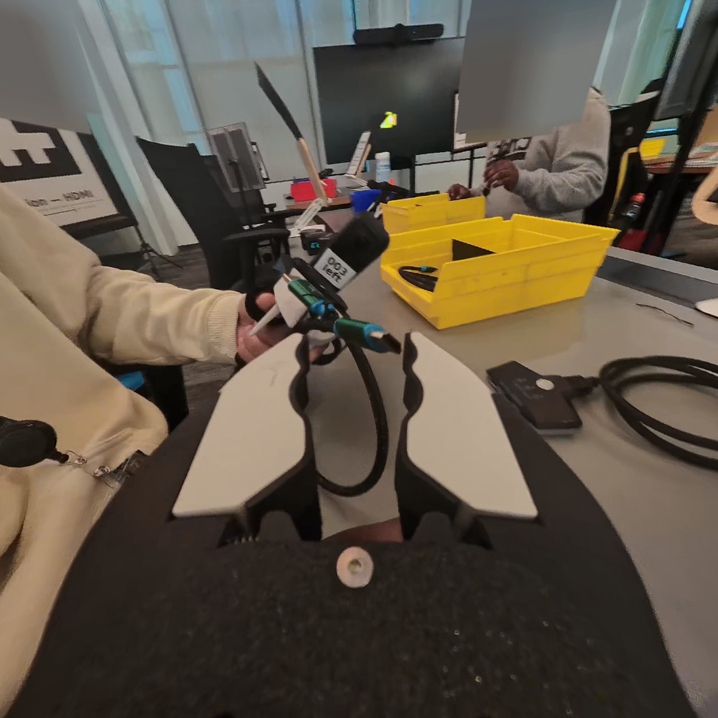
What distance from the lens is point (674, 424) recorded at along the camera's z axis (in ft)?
0.876

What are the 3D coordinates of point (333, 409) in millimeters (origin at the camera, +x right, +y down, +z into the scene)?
(-28, 55, 326)

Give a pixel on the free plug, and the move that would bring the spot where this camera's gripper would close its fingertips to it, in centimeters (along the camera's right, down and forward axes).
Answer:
(365, 336), offset (0.3, 0.1, -2.2)

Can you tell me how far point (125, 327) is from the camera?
37.8 cm

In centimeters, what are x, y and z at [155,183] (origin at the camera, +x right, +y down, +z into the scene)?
(-281.0, -241.4, 415.0)

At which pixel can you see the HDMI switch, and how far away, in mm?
(532, 400), 282 mm

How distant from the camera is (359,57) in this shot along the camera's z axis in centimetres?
299.2

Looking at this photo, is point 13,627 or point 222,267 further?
point 222,267

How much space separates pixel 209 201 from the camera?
4.143 feet

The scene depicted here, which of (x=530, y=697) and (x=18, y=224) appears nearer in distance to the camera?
(x=530, y=697)

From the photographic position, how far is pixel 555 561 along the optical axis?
0.054 m

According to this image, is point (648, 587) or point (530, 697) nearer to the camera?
point (530, 697)

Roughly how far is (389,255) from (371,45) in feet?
12.312

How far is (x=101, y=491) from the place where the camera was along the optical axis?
22.5 cm

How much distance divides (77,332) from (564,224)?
0.720 metres

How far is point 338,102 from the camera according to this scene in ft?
10.322

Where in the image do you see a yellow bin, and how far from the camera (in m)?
(497, 272), 0.413 m

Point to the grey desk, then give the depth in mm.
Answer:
[643, 516], 206 mm

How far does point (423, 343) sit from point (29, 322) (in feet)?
1.167

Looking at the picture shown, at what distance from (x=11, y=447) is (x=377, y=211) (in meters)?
1.363

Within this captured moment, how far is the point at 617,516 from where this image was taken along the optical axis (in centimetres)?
20.7
